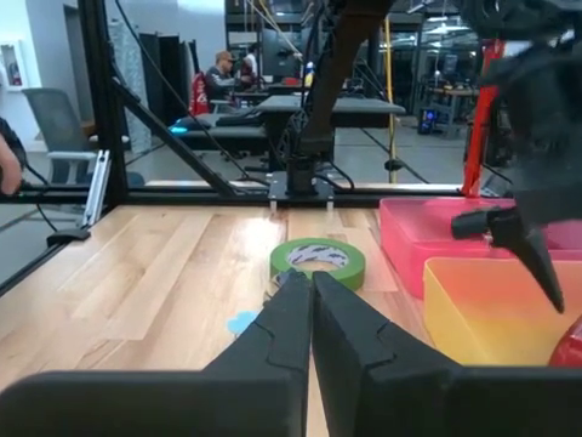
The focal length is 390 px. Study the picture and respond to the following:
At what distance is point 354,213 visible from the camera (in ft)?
2.39

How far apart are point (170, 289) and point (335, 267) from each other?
0.21m

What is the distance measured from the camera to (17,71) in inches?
152.52

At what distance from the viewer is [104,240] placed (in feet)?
1.95

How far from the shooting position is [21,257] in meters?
0.55

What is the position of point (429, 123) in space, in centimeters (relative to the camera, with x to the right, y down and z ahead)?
(184.2, -126.5, 530.3)

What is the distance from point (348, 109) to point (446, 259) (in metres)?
0.87

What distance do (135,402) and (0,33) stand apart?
506.8cm

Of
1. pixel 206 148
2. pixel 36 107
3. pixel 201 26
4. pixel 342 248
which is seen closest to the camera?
pixel 342 248

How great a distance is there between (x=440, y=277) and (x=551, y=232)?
11.06 inches

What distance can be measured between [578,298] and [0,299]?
632mm

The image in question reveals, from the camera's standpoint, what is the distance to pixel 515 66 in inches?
12.01

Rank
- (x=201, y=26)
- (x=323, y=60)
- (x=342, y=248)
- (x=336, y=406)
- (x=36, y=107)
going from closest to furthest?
(x=336, y=406)
(x=342, y=248)
(x=323, y=60)
(x=36, y=107)
(x=201, y=26)

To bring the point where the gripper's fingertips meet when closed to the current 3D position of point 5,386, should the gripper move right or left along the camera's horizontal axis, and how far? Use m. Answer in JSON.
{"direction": "left", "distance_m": 0.244}

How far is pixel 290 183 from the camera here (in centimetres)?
75.3

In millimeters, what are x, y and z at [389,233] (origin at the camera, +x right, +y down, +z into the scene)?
(136, 21, 551)

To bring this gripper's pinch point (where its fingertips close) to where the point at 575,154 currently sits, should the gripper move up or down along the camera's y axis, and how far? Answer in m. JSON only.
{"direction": "up", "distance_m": 0.061}

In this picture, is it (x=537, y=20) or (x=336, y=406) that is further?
(x=537, y=20)

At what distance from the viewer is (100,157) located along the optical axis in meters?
0.70

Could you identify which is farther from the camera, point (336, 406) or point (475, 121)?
point (475, 121)

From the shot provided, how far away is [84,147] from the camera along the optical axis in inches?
88.68

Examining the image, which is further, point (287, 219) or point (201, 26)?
point (201, 26)

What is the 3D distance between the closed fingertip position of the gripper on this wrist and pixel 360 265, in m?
0.38

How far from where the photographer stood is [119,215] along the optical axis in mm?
698

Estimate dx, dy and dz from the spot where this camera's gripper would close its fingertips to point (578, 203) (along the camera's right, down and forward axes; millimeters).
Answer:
(179, -29, 149)

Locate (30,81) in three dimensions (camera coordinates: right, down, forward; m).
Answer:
(-2.696, -1.414, 3.923)

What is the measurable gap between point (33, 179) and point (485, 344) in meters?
0.87
